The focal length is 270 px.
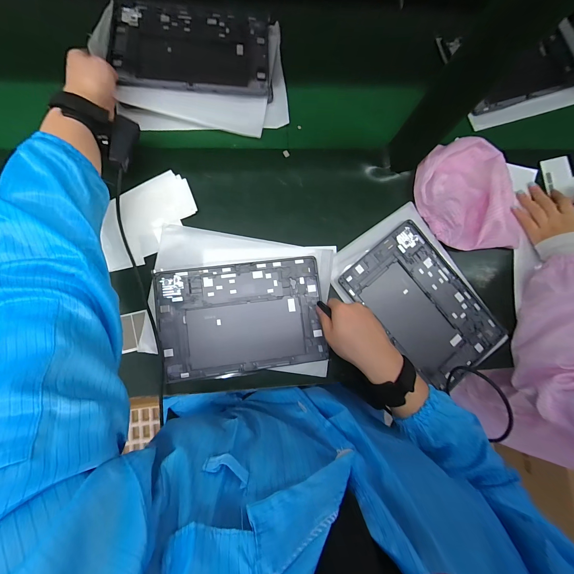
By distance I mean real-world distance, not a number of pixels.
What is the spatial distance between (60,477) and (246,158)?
44.1cm

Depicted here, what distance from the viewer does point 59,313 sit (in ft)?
0.771

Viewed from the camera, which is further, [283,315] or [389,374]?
[283,315]

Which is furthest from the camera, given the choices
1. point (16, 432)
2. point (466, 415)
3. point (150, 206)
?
point (150, 206)

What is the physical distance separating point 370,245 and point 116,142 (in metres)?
0.409

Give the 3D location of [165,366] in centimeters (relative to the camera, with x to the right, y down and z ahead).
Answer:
(-18.3, 12.0, 40.8)

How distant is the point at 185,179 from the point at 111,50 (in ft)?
0.790

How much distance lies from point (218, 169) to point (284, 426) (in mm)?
391

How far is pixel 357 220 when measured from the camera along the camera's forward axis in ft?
1.513

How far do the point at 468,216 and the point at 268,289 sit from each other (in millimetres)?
365

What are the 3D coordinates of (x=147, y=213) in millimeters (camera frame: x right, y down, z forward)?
(-221, -117, 427)

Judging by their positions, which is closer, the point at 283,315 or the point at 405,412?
the point at 405,412

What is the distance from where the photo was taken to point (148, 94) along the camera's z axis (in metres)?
0.436

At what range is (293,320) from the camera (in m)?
0.435

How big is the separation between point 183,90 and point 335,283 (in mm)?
405

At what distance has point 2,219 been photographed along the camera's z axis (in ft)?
0.826

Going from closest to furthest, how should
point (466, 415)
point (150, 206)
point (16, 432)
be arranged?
point (16, 432)
point (466, 415)
point (150, 206)

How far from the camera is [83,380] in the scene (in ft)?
0.698

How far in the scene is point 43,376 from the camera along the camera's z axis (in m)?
0.193

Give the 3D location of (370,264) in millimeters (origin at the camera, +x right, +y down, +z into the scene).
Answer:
(140, -38, 453)

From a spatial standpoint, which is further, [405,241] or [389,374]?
[405,241]

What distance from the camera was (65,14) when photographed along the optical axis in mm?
475

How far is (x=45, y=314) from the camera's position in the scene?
0.747ft
